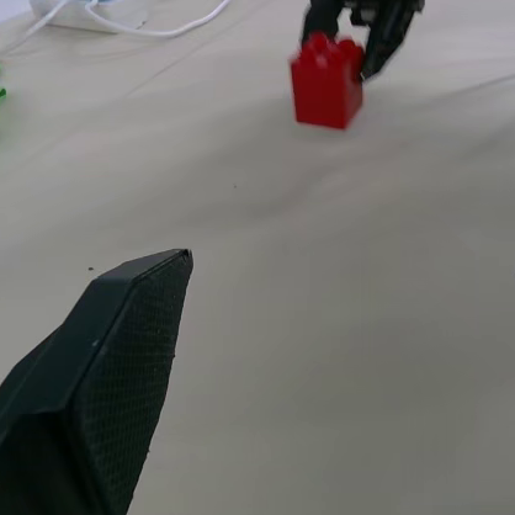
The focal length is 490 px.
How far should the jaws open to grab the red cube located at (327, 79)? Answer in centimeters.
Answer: 5.0 centimetres
